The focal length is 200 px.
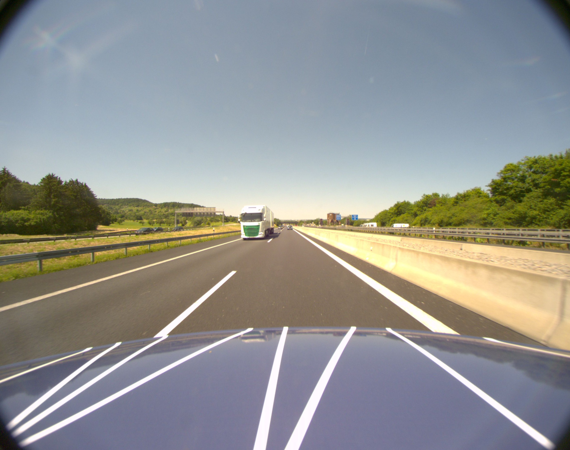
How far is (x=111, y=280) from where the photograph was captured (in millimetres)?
6552

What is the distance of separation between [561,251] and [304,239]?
59.7ft

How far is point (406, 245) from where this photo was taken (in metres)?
9.04

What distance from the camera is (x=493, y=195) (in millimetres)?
45872

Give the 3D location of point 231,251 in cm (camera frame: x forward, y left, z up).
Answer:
(1322, 364, -159)

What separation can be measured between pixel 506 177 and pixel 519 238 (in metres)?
37.5

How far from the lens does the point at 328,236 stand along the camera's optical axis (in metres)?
15.9

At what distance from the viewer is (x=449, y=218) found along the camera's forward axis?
51.5 metres

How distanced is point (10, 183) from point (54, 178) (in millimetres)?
8261

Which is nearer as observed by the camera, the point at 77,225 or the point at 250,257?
the point at 250,257

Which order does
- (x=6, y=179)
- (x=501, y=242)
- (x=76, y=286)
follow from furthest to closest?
(x=6, y=179) > (x=501, y=242) > (x=76, y=286)

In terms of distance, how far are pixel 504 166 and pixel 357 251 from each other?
55.5 meters

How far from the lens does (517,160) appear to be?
40.1 metres

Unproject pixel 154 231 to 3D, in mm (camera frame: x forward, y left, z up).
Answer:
(35259, 23176, -736)

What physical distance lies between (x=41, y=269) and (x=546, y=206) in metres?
57.4

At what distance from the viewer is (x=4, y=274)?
810 centimetres

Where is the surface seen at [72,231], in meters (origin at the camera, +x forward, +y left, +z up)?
(66.57, 70.92, -1.35)

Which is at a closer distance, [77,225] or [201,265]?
[201,265]

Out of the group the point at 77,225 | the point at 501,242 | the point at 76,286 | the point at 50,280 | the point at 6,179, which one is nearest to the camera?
the point at 76,286

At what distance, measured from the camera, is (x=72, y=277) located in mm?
7249

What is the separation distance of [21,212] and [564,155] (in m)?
114

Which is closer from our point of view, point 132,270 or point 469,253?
point 469,253

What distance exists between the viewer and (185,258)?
1095 cm
